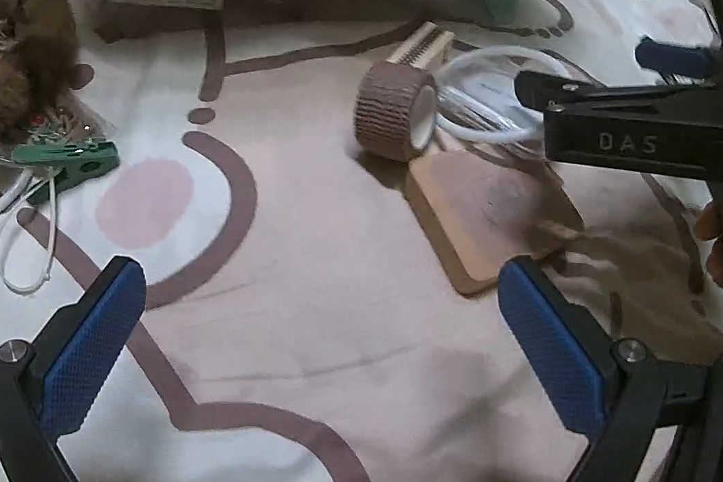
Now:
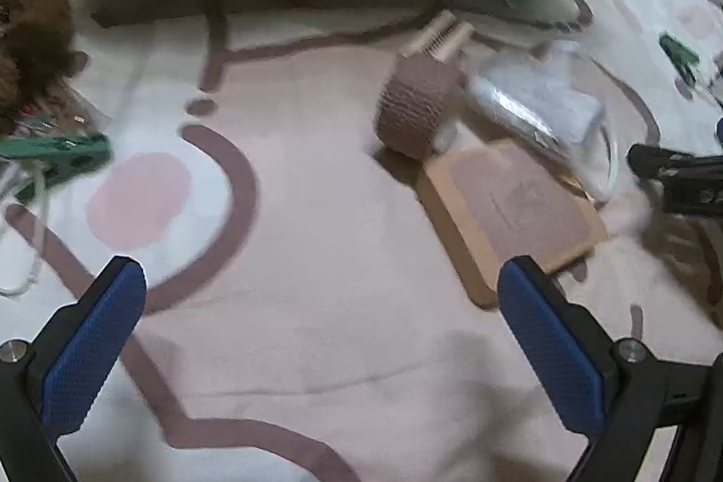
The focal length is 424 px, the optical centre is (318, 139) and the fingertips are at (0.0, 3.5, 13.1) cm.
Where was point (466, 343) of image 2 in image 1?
[450, 329]
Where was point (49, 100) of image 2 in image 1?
[57, 110]
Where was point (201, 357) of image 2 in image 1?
[206, 345]
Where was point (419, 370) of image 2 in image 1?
[407, 353]
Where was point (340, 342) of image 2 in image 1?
[334, 328]
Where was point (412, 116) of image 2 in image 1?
[392, 119]
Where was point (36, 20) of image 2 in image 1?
[42, 34]
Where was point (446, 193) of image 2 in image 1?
[429, 191]
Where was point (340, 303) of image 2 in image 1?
[332, 293]
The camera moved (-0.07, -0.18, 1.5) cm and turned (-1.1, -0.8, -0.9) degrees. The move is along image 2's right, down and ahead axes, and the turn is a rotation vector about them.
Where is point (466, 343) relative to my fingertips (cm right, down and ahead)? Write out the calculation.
Same point in image 1: (450, 329)
Lens distortion: too large to triangulate
Estimated depth ≈ 13.5 cm
Right of the camera ≈ 5.4 cm
Down from the camera ≈ 7.4 cm
Offset = (right, down, depth) − fingertips = (5.4, 7.4, 13.5) − (0.0, 3.5, 13.1) = (5.4, 3.9, 0.4) cm
Would closing now pinch that exact spot? no
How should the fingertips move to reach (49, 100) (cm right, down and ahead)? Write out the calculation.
Same point in image 1: (57, 110)
Lens distortion: too large to triangulate
Estimated depth ≈ 17.8 cm
Right of the camera ≈ -13.3 cm
Down from the camera ≈ -1.9 cm
Offset = (right, down, depth) − fingertips = (-13.3, -1.9, 17.8) − (0.0, 3.5, 13.1) = (-13.3, -5.4, 4.7) cm
Would closing now pinch that exact spot? no
